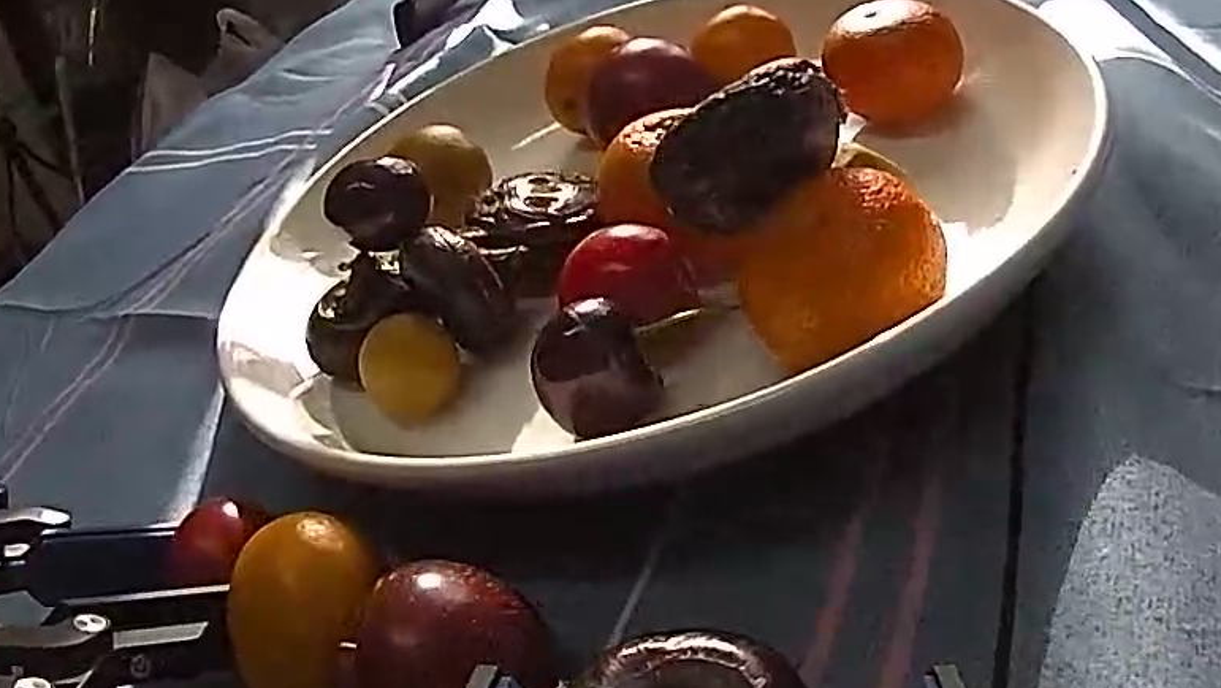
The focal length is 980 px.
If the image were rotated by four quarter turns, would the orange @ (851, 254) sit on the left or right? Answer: right
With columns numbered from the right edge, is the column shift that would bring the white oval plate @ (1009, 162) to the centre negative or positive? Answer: positive
